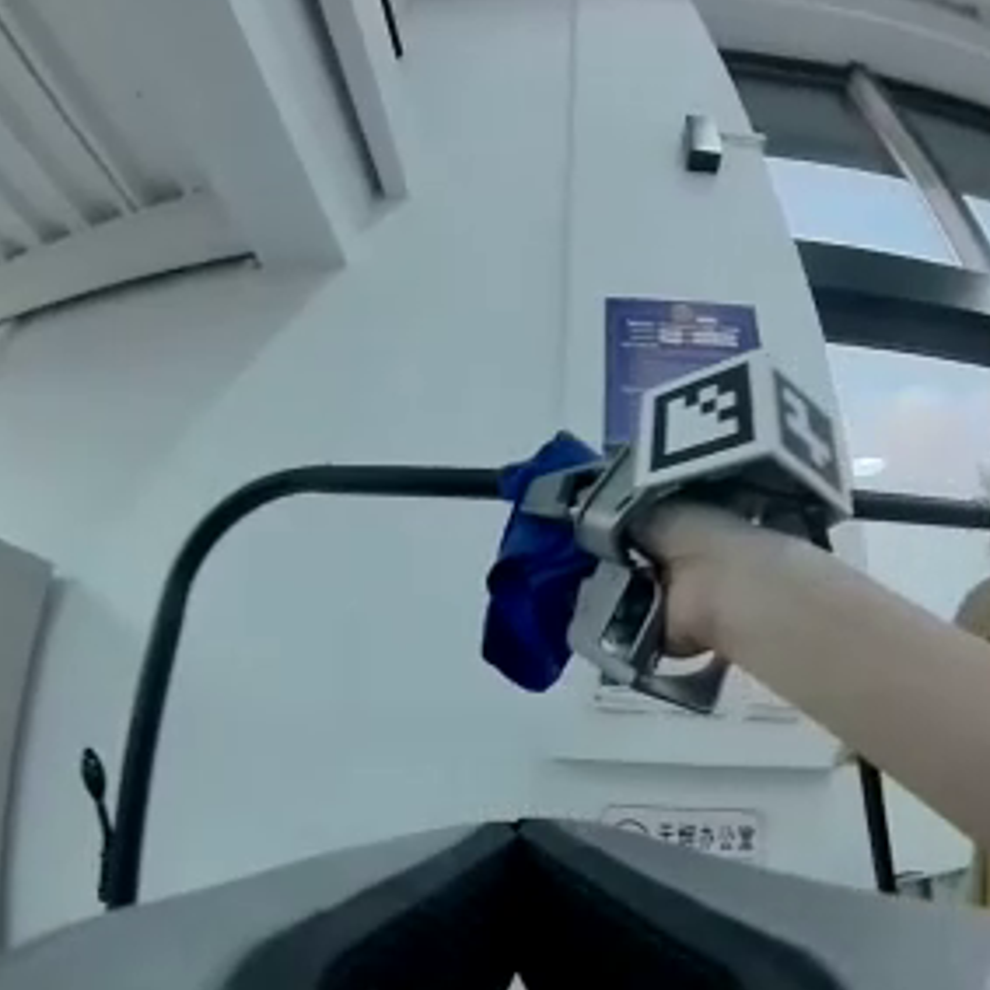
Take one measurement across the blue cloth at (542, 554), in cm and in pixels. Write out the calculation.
Physical size ≈ 18.3 cm
Edges: (525, 686), (558, 437)
Size in the image = sqrt((558 - 525)^2 + (686 - 437)^2) = 251 px
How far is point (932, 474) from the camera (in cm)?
120.5
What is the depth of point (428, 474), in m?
0.402
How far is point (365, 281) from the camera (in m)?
1.085
